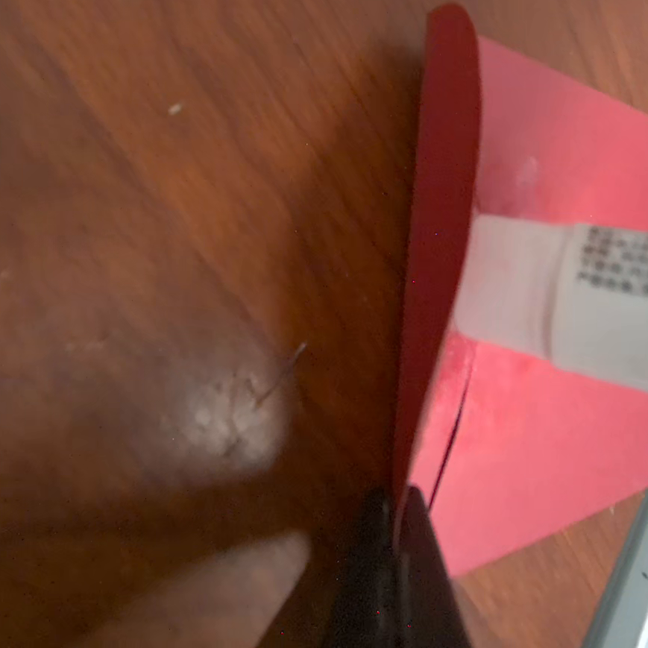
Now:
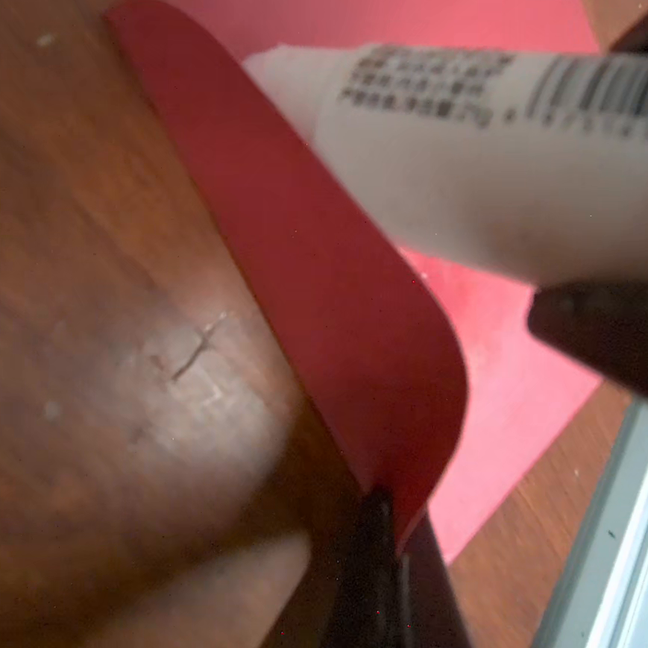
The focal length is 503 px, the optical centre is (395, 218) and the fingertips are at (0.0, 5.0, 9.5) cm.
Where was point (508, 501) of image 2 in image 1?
[549, 537]
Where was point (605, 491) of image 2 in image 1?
[637, 535]
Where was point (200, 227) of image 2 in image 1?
[288, 266]
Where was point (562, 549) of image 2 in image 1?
[597, 586]
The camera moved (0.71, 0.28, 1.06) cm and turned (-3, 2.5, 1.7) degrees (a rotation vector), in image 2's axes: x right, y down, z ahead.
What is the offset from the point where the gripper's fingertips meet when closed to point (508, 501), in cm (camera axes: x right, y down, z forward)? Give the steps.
Same point in image 1: (549, 537)
Lens distortion: small, but non-square pixels can throw off triangulation
Depth ≈ 12.1 cm
Right of the camera ≈ 2.7 cm
Down from the camera ≈ 6.4 cm
Offset = (right, down, depth) - fingertips = (2.7, 6.4, 12.1) - (0.0, 5.0, 9.5) = (2.7, 1.4, 2.6) cm
Between the fingers? no
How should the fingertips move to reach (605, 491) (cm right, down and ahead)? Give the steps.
Same point in image 1: (637, 535)
Lens distortion: small
With the camera's turn undone = (637, 535) rotated by (3, -2.5, -1.7) degrees = (612, 487)
Disparity in x = 612 - 605 = 7 px, too small to triangulate
Depth ≈ 15.1 cm
Right of the camera ≈ 6.3 cm
Down from the camera ≈ 7.7 cm
Offset = (right, down, depth) - fingertips = (6.3, 7.7, 15.1) - (0.0, 5.0, 9.5) = (6.3, 2.7, 5.6) cm
Between the fingers? no
